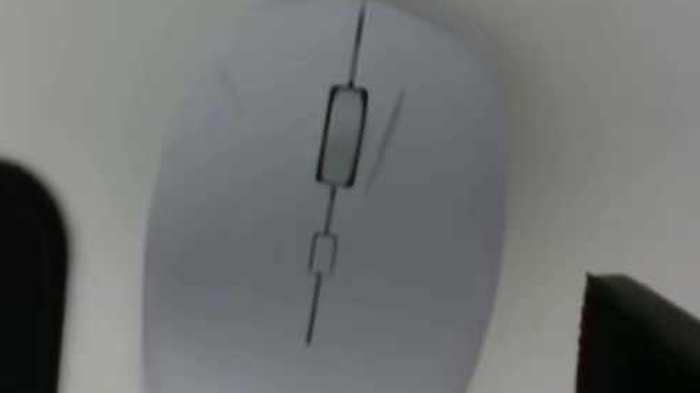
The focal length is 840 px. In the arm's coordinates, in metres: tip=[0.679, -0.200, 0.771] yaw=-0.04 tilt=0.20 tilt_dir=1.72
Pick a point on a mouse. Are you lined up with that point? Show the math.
Mouse: at (324, 225)
Where the gripper would land: (280, 234)
Gap right in the picture ≈ 0.009 m
Gap up in the picture ≈ 0.001 m
Picture right, in the arm's axes = (cos(yaw), sin(yaw)) = (cos(-0.04), sin(-0.04)) = (0.999, -0.040)
Picture up, in the arm's axes = (-sin(yaw), cos(yaw)) = (0.040, 0.999)
Move = gap right · picture right + gap up · picture up = 0.009 · (0.999, -0.040) + 0.001 · (0.040, 0.999) = (0.009, 0.001) m
Goal = tip + move = (0.679, -0.200) + (0.009, 0.001) = (0.688, -0.199) m
Distance to move = √(0.009² + 0.001²) = 0.009 m
Lined up (within 0.02 m)? 0.009 < 0.02, so yes
